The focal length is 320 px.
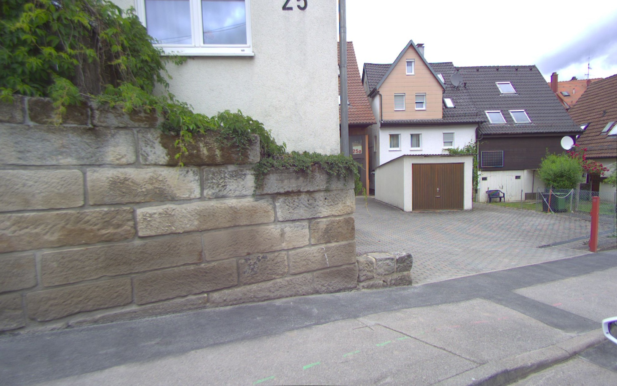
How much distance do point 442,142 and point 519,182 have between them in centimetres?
632

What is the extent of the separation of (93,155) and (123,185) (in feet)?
1.08

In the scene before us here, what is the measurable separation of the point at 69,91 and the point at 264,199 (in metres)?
1.96

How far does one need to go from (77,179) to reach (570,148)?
28.7 meters

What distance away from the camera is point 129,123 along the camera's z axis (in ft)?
9.47

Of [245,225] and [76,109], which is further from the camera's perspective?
[245,225]

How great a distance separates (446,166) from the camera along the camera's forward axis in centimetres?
1464

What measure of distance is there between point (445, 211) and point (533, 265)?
805cm

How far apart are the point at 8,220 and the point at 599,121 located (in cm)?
3176

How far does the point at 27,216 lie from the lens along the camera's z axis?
8.52 ft

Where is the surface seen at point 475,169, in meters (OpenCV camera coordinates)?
(11.55, -1.73, 22.24)

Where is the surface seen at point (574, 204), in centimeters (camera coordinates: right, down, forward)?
(1455, 50, 1745)

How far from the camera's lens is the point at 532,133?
21.9 metres

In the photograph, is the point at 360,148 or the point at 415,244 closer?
the point at 415,244

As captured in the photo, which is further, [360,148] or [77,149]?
[360,148]

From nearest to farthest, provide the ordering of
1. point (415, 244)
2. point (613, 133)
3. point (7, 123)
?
1. point (7, 123)
2. point (415, 244)
3. point (613, 133)

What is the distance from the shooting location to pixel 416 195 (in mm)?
14656

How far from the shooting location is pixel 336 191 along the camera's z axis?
3.98m

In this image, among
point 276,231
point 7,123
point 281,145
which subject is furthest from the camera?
point 281,145

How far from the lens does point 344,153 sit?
436 centimetres

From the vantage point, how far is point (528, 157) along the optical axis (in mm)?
22370

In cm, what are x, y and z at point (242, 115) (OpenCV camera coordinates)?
(-89, -99, 408)

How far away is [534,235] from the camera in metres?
9.44
